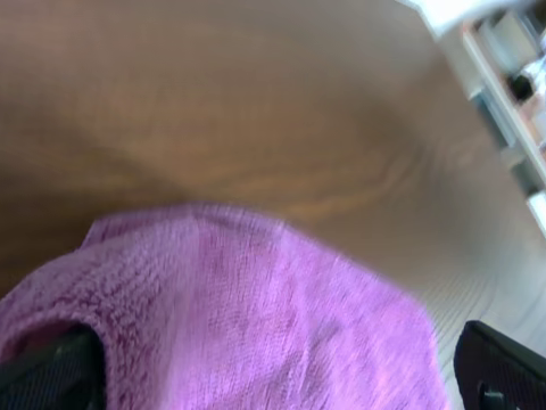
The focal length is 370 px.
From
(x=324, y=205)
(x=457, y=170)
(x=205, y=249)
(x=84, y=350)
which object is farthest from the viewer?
(x=457, y=170)

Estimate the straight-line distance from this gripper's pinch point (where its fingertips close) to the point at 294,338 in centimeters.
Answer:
12.0

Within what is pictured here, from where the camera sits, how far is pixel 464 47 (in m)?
0.960

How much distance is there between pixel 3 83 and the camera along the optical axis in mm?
185

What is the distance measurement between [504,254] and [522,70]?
73.7 cm

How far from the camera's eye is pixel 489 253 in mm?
485

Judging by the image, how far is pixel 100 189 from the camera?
0.194 meters

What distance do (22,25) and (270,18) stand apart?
0.764 feet

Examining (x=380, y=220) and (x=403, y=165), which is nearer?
(x=380, y=220)

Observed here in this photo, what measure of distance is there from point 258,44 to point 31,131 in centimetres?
21.8

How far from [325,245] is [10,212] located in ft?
0.655

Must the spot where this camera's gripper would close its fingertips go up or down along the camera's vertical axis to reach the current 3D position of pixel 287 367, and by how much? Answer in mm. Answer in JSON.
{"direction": "down", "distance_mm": 54}

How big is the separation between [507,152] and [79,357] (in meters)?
1.128

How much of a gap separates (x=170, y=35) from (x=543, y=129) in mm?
1082

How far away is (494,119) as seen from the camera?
0.971 meters

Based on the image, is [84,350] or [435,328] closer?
[84,350]

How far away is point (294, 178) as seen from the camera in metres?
0.294

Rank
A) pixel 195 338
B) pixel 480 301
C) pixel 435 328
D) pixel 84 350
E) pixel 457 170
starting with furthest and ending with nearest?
pixel 457 170, pixel 480 301, pixel 435 328, pixel 195 338, pixel 84 350

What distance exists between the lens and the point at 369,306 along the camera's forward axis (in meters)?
0.273

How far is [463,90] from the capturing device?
0.736 metres

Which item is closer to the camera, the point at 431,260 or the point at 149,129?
the point at 149,129

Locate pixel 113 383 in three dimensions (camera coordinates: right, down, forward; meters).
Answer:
(-0.039, 0.044, 0.091)

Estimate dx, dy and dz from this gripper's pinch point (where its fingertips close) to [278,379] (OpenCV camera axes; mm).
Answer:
(1, 58, 98)

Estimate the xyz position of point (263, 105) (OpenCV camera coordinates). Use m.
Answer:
(-0.008, -0.082, 0.307)

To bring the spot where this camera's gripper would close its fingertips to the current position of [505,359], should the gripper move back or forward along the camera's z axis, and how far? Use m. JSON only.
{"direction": "back", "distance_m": 0.022}

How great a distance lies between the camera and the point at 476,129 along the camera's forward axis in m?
0.686

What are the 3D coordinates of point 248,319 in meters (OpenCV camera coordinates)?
(-0.012, 0.059, 0.191)
